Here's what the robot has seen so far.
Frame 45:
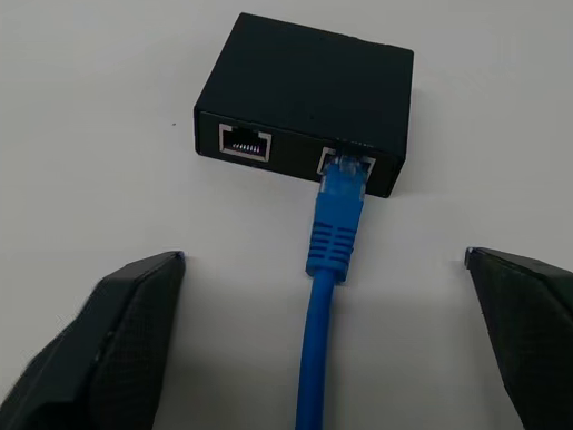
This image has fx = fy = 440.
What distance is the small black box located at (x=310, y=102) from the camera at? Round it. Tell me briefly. 12 centimeters.
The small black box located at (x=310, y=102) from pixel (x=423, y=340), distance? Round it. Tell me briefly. ~7 centimeters
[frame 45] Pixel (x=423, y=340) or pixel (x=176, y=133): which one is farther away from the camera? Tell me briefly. Looks like pixel (x=176, y=133).
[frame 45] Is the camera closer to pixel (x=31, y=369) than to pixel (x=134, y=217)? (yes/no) yes
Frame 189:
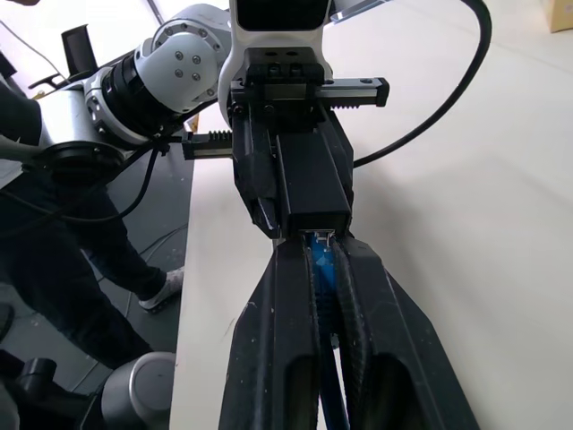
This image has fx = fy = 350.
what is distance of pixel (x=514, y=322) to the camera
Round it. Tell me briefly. It's 19 centimeters away.
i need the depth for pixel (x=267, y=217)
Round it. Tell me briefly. Close to 11 centimeters.
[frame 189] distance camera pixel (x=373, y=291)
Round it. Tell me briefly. 7 centimeters, roughly.
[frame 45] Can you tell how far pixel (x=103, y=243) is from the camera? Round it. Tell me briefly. Maybe 11 centimeters.
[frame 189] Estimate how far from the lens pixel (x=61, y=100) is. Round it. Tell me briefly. The depth is 26 centimeters.
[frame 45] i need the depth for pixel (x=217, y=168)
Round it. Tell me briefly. 13 centimeters.
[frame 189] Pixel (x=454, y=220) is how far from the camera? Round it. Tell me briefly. 25 centimeters.
